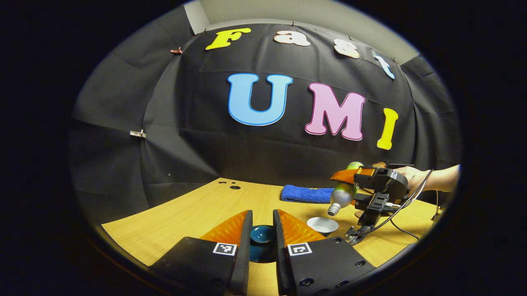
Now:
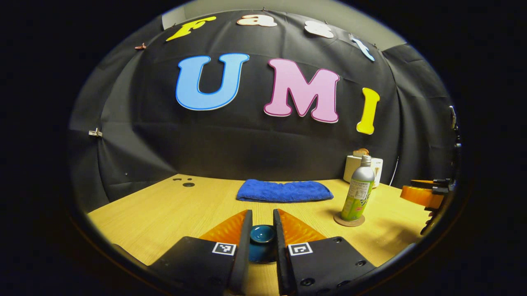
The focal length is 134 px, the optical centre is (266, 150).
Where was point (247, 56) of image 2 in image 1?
[291, 79]
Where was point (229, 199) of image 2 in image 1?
[274, 200]
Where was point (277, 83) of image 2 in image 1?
[316, 106]
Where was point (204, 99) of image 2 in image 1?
[255, 116]
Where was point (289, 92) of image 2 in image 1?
[325, 114]
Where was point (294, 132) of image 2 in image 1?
[327, 147]
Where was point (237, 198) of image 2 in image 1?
[281, 199]
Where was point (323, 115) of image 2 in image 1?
[350, 134]
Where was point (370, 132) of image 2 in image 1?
[388, 148]
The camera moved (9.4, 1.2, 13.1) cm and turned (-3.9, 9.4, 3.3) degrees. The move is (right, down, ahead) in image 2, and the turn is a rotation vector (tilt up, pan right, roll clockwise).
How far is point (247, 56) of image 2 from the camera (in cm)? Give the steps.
Match in image 1: (291, 79)
Lens distortion: too large to triangulate
Estimated depth ≈ 46.7 cm
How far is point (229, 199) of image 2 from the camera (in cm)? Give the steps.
Match in image 1: (274, 200)
Lens distortion: too large to triangulate
Estimated depth ≈ 42.7 cm
